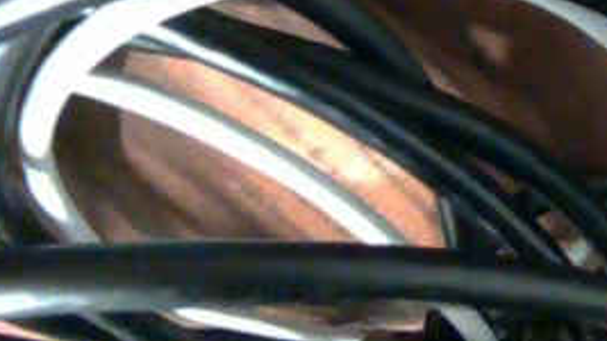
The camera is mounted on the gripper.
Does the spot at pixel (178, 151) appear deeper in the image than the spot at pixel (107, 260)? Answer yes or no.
Yes
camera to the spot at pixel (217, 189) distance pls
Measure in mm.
104 millimetres
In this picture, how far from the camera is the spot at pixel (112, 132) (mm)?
96 millimetres
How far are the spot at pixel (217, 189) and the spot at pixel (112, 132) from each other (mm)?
15 millimetres
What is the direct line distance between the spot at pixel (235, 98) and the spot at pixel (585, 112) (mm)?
43 millimetres
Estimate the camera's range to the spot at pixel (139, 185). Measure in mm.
104 millimetres
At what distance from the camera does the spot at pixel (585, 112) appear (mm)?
89 millimetres
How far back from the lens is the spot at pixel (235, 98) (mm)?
90 millimetres
